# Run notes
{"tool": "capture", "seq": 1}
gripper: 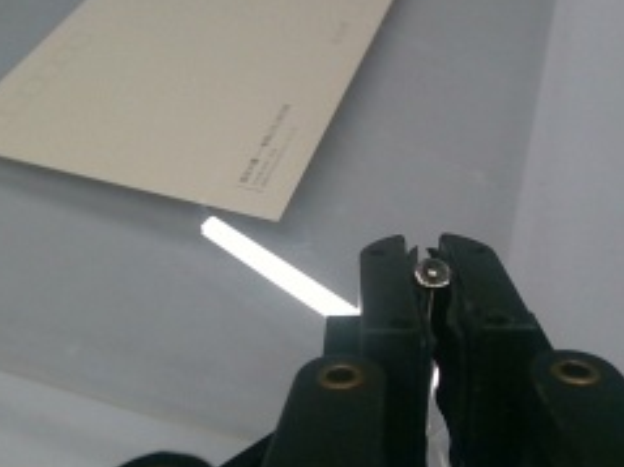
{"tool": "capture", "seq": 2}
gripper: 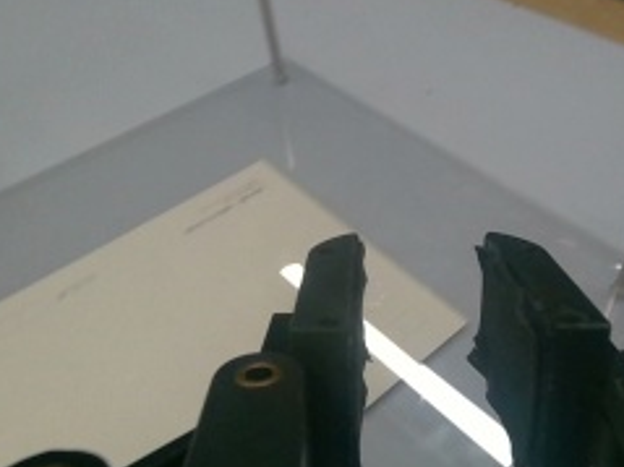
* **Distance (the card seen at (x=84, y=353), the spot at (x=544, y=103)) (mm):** 248
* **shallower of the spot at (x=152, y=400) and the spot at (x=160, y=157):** spot at (x=152, y=400)
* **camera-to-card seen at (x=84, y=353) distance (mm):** 215
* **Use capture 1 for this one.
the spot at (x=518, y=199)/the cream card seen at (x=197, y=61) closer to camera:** spot at (x=518, y=199)
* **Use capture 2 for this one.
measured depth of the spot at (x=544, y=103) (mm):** 294
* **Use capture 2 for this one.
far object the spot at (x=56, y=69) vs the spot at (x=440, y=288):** spot at (x=56, y=69)
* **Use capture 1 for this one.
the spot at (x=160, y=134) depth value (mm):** 224
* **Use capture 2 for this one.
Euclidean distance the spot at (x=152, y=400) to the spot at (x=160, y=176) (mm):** 123
